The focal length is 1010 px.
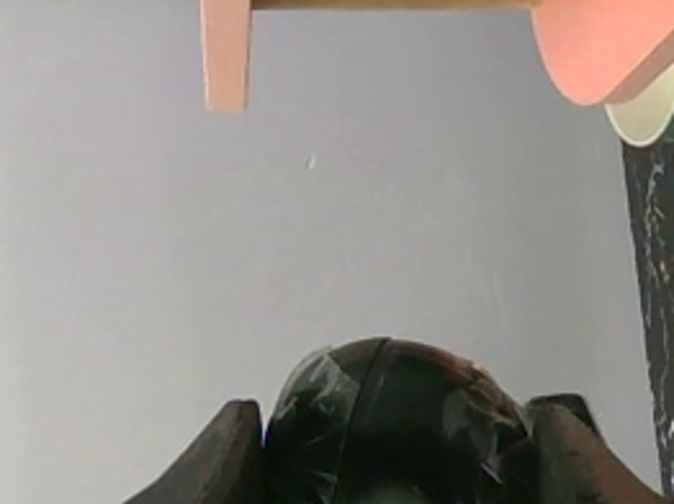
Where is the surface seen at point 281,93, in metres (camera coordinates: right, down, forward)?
(-0.048, -0.141, 0.916)

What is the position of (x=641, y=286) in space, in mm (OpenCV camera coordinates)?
(267, 30, 863)

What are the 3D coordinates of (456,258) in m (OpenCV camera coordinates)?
(0.108, 0.006, 0.901)

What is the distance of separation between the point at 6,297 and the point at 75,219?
86 millimetres

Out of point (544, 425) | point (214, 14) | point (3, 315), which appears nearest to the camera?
point (544, 425)

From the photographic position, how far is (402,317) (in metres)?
0.89

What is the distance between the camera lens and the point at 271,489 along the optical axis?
11.4cm

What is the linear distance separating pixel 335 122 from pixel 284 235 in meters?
0.11

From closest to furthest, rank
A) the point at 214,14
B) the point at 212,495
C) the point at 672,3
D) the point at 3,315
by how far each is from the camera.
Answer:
1. the point at 212,495
2. the point at 214,14
3. the point at 672,3
4. the point at 3,315

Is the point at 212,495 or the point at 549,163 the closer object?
the point at 212,495

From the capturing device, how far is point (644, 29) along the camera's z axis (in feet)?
1.26

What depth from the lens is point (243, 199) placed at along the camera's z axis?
0.90 m

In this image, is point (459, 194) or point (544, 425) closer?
point (544, 425)

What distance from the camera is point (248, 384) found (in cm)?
86.7

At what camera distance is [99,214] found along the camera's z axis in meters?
0.88

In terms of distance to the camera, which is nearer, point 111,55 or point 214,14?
point 214,14

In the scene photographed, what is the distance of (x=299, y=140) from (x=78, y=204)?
0.651 ft

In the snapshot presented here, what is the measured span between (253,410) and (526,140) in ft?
2.69

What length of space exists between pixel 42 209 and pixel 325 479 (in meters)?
0.79

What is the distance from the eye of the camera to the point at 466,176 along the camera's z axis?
0.92 meters

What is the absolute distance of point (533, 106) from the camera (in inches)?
36.76

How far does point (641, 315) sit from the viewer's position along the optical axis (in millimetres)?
903

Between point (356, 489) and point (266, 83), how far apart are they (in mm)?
806
